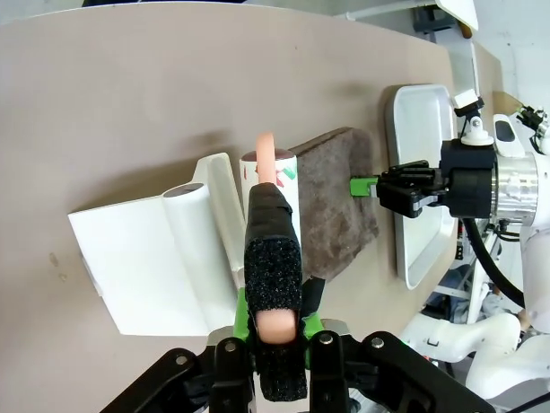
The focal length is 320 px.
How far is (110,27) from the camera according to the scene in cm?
19.6

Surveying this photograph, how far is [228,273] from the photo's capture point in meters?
0.182

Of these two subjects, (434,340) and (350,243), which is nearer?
(350,243)

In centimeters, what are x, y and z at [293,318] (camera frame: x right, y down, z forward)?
(0.6, 3.9, 10.8)

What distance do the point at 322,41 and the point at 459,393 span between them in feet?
1.260

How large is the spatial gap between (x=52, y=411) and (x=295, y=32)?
0.437 meters

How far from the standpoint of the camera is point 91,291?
0.209 m

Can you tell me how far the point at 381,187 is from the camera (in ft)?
1.123

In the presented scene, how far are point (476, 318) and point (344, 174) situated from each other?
223.8 cm

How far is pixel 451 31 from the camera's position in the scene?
290.1 centimetres

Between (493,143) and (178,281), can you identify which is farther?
(493,143)

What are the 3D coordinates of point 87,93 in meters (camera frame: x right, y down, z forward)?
(-0.132, -0.081, 0.194)

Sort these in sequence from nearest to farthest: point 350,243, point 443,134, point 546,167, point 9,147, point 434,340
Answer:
point 9,147
point 546,167
point 350,243
point 443,134
point 434,340

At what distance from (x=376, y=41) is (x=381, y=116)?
121mm

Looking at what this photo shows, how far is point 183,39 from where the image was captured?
239mm

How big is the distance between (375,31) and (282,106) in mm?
255

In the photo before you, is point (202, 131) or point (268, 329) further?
point (202, 131)

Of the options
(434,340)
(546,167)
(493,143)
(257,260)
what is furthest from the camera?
(434,340)

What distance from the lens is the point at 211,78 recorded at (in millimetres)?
264

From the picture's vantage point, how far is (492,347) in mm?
667

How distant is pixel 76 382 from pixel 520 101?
395.9 centimetres

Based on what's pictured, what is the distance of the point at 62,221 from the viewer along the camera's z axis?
0.629 ft

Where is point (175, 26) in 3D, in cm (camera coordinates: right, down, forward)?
(-8.3, -15.0, 23.2)
